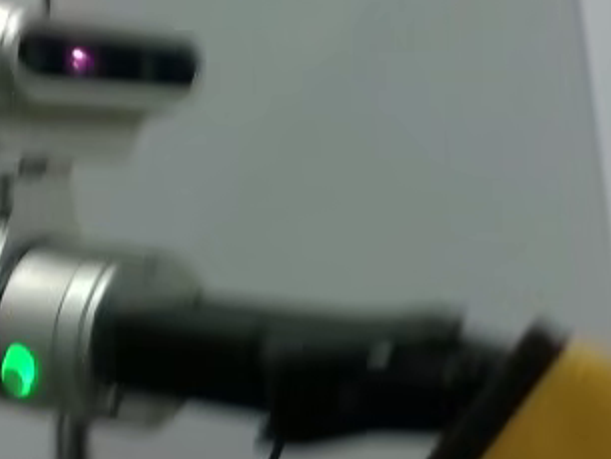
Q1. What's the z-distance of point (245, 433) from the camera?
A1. 786 millimetres

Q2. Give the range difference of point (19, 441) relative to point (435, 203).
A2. -128 millimetres

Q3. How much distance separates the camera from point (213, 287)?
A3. 818 millimetres

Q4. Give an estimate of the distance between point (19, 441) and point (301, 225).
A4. 240 millimetres

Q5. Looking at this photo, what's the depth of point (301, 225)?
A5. 845 millimetres

